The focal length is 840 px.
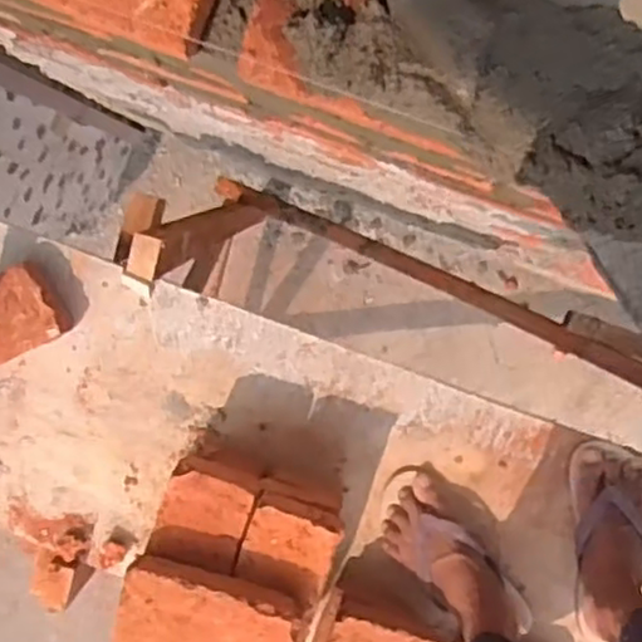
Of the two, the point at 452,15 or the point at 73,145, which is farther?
the point at 73,145

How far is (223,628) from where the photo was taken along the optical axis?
0.908 metres

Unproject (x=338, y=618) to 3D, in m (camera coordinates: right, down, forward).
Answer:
(0.020, 0.359, 1.010)

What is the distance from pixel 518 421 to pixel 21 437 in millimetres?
654

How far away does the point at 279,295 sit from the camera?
2.270m

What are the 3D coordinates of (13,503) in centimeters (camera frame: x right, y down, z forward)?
(-42.1, 24.9, 112.6)

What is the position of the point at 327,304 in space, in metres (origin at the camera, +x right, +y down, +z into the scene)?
(0.015, -0.044, 2.279)

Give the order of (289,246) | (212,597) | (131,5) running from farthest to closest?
(289,246) > (212,597) > (131,5)

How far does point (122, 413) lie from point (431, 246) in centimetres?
130.3

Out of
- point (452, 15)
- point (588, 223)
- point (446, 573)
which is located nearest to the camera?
point (588, 223)

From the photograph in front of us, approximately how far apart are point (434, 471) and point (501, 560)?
0.469 feet

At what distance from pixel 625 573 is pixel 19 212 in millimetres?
1331

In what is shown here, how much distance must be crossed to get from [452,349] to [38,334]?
1.429m

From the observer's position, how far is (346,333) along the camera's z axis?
229.8 cm

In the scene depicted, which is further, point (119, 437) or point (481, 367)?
point (481, 367)

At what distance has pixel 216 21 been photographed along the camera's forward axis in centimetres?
61.2

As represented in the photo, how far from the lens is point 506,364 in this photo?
89.80 inches

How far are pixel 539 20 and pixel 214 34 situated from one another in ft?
0.754

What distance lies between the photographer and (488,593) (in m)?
1.026

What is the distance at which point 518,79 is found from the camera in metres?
0.540

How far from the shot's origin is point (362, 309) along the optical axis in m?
2.277

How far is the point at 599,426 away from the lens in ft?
7.347

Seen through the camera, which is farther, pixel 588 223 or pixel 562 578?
pixel 562 578
